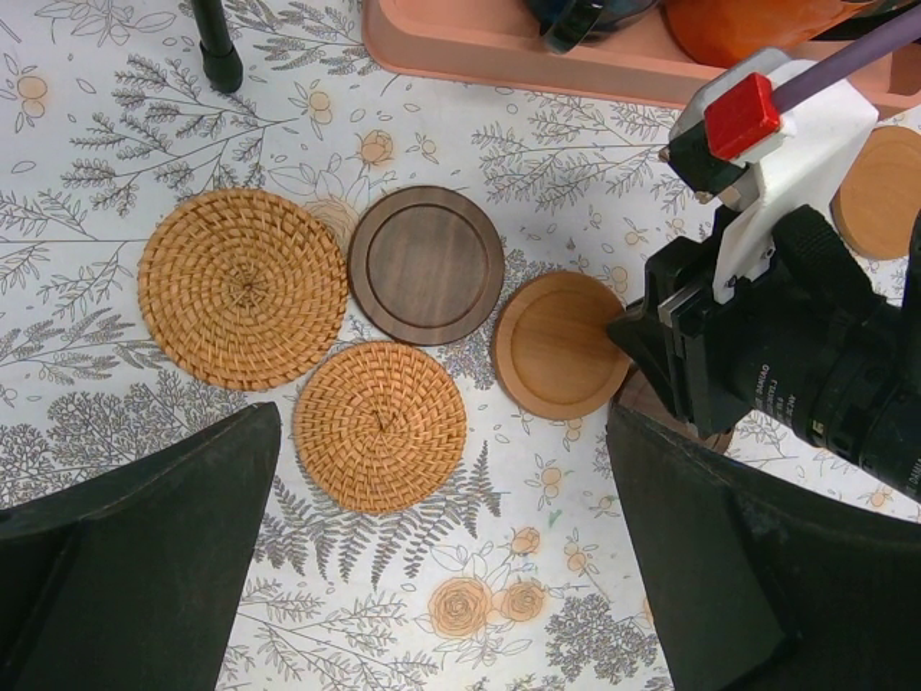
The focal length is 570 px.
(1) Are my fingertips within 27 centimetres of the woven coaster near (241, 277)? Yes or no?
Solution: Yes.
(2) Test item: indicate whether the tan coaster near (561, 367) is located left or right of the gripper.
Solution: Going by the photo, right.
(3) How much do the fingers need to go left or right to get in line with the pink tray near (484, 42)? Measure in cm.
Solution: Looks like 2 centimetres right.
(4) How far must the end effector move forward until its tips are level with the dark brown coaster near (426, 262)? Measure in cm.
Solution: 16 centimetres along the approach axis.
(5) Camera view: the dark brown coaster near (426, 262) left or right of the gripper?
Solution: Left, as far as I can tell.
